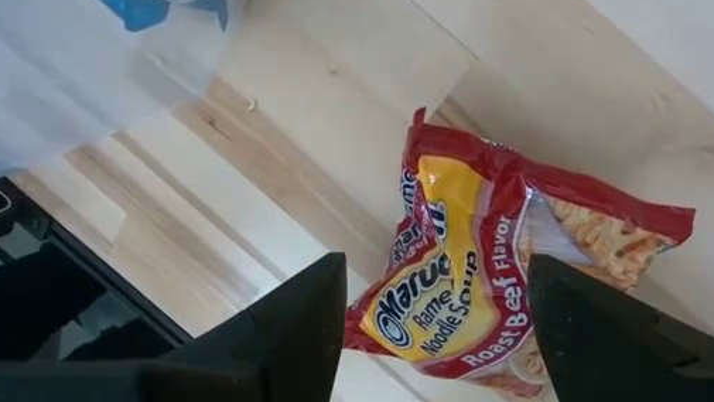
<question>In three-dimensional space, how far apart are the point at (256, 142) and the point at (219, 72)?</question>
<answer>4.0 centimetres.</answer>
<question>From where the camera stands, is the point at (365, 265) or the point at (482, 254) closer?</question>
<answer>The point at (482, 254).</answer>
<question>How far away does the beef packet at (482, 271) sit from the point where this was shot?</question>
<answer>16.5 centimetres.</answer>
<question>How far does the point at (256, 142) lie from the point of view of this shot?</question>
<answer>25.3 centimetres.</answer>
<question>Looking at this photo, what's the depth of the point at (348, 177)?</question>
<answer>24.0 centimetres.</answer>
<question>From the point at (335, 395), how far is the beef packet at (482, 271)?</question>
<answer>19.0 centimetres.</answer>
